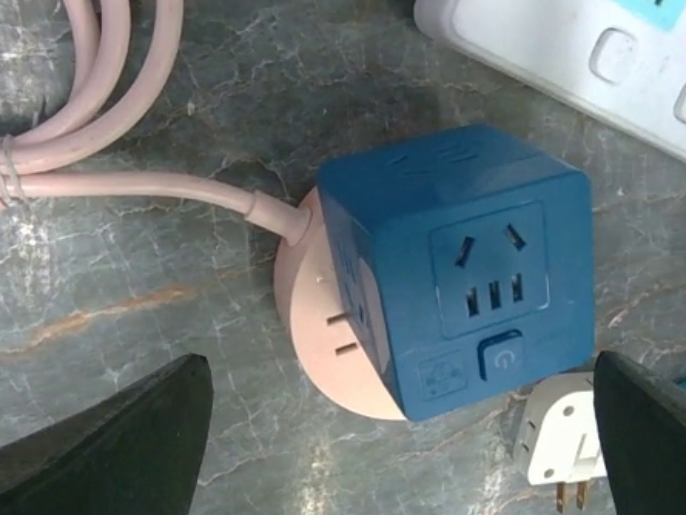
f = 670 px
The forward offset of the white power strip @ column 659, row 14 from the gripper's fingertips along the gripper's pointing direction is 125 mm.
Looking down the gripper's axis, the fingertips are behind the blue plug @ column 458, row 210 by 34 mm.
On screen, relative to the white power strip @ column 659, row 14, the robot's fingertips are lower.
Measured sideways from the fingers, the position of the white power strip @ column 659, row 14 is 85 mm right.
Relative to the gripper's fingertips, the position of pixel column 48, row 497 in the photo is lower.
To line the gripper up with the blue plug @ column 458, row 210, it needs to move 14 mm right.
